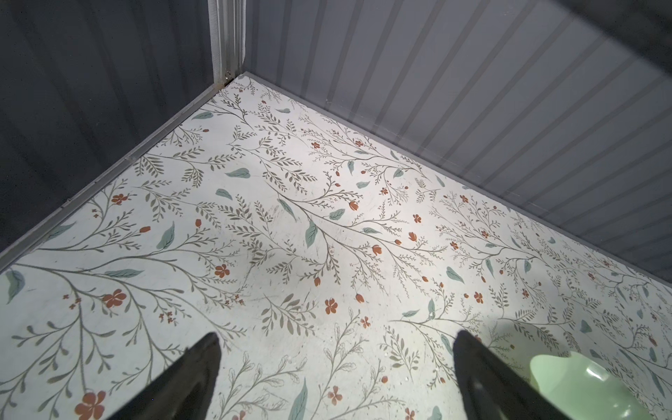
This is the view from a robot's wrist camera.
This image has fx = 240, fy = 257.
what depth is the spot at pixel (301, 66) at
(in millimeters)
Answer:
469 mm
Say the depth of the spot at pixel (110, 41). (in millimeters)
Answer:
266 mm
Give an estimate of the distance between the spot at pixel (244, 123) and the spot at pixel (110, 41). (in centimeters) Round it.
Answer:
17 cm
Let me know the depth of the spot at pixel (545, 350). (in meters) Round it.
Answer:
0.34 m
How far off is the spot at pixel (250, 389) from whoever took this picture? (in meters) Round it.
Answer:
0.21 m
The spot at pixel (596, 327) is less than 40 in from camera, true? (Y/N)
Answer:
Y
